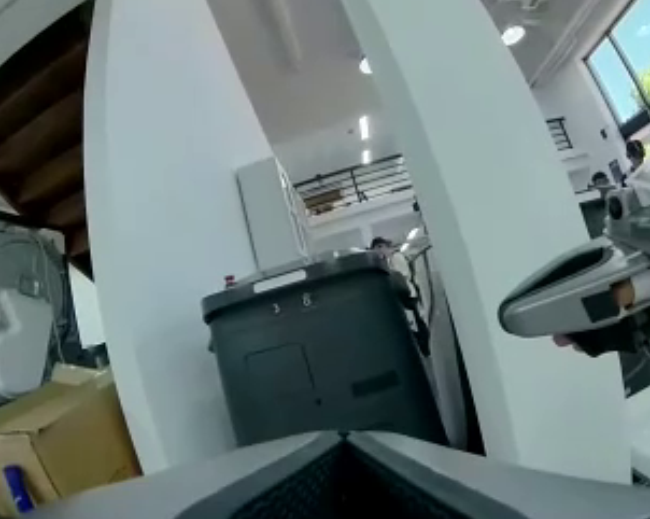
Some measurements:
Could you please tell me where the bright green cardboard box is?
The cardboard box at the lower left is brown, not bright green.

Going by depth from the camera, is the surface at (255,78) the nearer one relative to the surface at (216,242)? (yes/no)
No

distance from camera to the surface at (584,472), in cm? A rough figure will do.
37

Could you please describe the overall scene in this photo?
The photo shows a bright indoor space with a high ceiling, tall white pillars and a railing on an upper level. A large dark grey bin stands in the middle, with a cardboard box at the lower left. On the right, a grey and white device is held near a pillar, and people are partly visible in the background.

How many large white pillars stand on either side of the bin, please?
Two pillars.

How far does the dark grey bin at (323,356) lie from the point of view of this shot, in cm? A rough figure will do.
77

